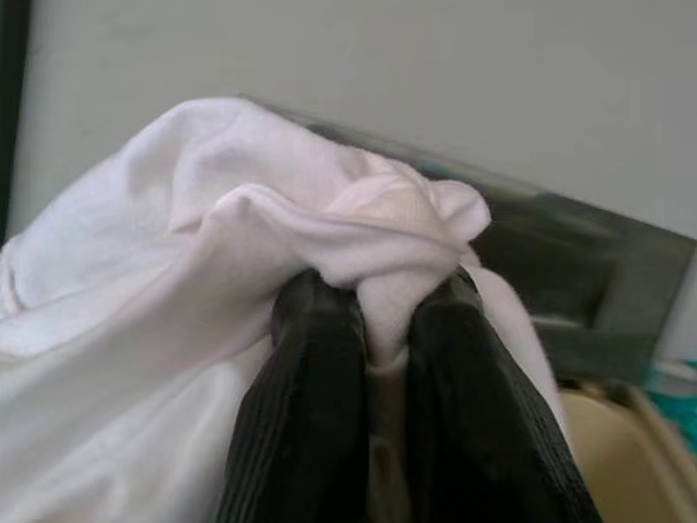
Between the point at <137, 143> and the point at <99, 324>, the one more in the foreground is the point at <99, 324>.
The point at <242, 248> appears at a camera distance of 0.08 meters.
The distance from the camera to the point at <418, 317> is 0.07 meters.
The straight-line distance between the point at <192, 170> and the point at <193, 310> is 0.03 meters.
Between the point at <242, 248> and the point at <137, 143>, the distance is 0.05 meters.
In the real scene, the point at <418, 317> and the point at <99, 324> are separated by 0.05 meters, point to point.
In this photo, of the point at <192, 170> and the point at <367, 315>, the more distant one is the point at <192, 170>.
